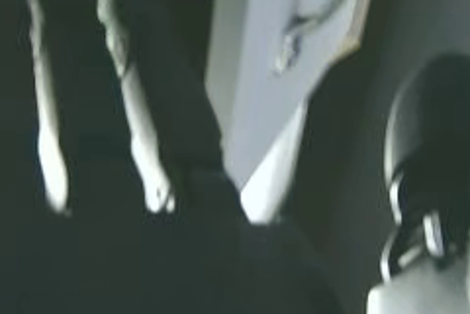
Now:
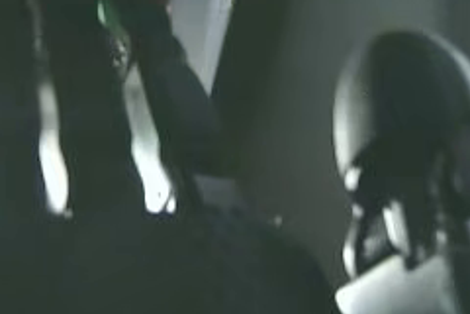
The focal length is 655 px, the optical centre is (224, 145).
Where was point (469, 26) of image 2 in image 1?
out of view
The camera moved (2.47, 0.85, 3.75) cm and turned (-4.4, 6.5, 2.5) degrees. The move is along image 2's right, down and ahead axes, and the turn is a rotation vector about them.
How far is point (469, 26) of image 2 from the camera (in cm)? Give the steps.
In image 1: out of view, so can't triangulate
Estimated depth ≈ 91.6 cm
